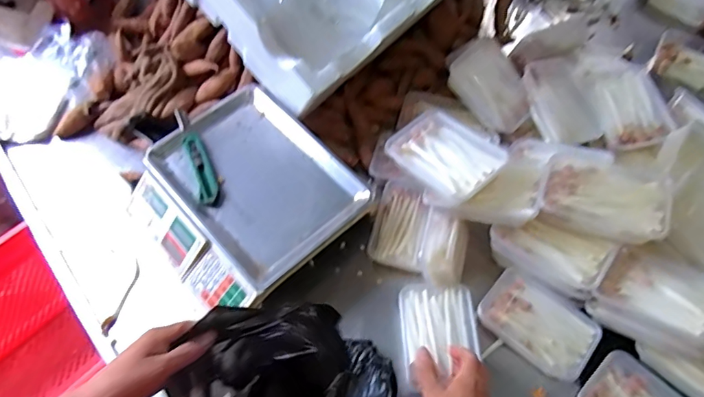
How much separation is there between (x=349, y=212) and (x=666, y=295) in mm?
459

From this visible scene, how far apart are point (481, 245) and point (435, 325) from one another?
8.14 inches

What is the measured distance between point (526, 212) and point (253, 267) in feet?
1.33

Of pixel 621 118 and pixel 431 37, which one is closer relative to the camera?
pixel 621 118

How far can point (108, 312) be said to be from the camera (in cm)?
74.8

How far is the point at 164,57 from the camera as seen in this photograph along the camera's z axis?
955mm

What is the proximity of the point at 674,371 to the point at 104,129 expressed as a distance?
1.05m

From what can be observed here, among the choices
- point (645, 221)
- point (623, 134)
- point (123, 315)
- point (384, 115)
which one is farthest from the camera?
point (384, 115)

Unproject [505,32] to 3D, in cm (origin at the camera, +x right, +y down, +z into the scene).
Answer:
(32.9, -35.2, 105.4)

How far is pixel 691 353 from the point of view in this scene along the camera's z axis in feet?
2.08

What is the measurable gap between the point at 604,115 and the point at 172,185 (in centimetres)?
75.7

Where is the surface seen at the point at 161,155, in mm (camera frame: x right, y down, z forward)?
(-320, -71, 803)

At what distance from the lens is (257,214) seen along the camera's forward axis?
2.521 ft

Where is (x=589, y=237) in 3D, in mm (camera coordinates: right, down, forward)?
(330, 56, 666)

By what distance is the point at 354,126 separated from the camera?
36.43 inches

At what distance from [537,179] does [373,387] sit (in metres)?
0.38

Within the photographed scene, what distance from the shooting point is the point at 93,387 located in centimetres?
40.0

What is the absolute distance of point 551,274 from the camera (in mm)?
716

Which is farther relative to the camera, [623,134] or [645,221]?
[623,134]

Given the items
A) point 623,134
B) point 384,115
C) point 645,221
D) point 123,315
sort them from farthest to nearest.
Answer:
point 384,115
point 623,134
point 123,315
point 645,221

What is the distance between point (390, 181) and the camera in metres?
0.85

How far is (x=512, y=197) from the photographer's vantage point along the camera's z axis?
700mm
